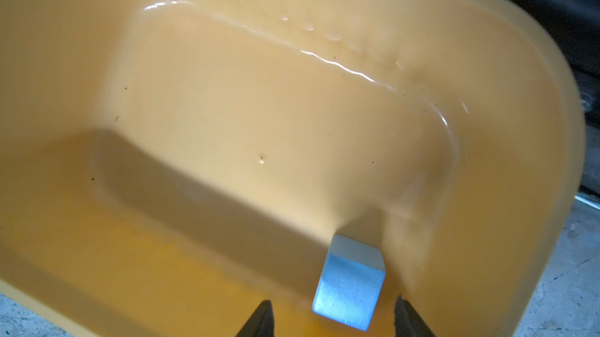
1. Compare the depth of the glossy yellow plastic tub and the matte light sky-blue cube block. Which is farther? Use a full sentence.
In this photo, of the glossy yellow plastic tub and the matte light sky-blue cube block, the more distant one is the glossy yellow plastic tub.
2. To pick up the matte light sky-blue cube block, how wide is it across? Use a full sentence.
The width of the matte light sky-blue cube block is 2.8 cm.
